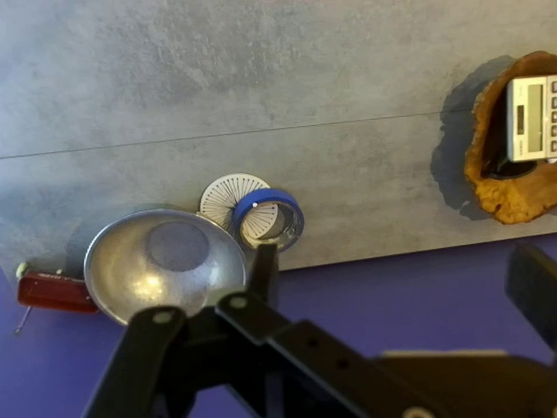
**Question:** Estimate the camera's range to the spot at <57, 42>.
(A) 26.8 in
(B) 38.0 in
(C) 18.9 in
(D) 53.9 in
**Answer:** C

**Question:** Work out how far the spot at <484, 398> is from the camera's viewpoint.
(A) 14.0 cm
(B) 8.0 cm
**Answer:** B

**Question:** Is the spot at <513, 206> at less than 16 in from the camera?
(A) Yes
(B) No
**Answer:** B

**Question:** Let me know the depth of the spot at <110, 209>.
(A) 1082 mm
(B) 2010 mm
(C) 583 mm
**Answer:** C

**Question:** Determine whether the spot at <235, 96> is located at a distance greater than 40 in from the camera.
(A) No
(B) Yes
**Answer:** A

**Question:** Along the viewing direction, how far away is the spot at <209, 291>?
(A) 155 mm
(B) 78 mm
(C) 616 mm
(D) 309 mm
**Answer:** C

